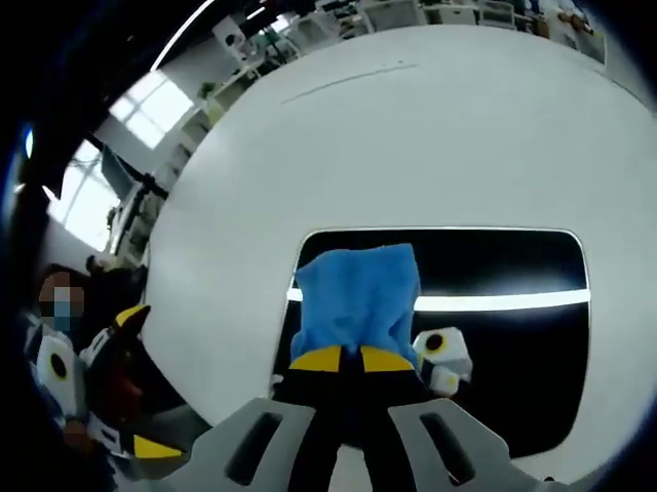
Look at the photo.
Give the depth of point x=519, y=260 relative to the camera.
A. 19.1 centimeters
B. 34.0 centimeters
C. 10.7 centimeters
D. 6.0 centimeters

C.

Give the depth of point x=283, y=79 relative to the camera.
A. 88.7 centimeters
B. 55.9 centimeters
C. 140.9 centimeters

B.

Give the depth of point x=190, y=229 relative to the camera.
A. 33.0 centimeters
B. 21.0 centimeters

A.

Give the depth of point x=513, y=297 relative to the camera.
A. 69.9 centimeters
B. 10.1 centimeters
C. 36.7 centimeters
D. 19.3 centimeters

B.

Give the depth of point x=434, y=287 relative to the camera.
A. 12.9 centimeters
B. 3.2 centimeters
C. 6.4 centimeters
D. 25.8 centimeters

A.

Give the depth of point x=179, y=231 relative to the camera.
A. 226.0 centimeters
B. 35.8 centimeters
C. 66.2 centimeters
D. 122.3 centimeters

B.

